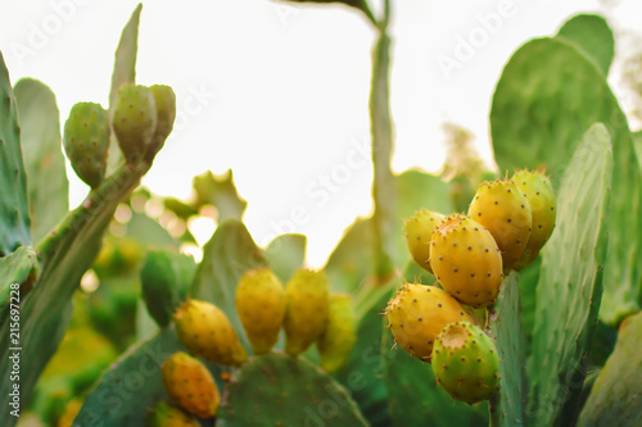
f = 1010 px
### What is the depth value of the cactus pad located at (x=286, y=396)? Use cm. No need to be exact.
88 centimeters

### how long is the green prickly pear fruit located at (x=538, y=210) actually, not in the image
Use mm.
71 millimeters

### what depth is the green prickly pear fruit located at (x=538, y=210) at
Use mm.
769 millimeters

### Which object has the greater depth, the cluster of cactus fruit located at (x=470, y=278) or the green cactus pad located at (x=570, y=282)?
the green cactus pad

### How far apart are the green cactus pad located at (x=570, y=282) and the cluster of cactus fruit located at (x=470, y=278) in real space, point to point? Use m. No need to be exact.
0.15 meters

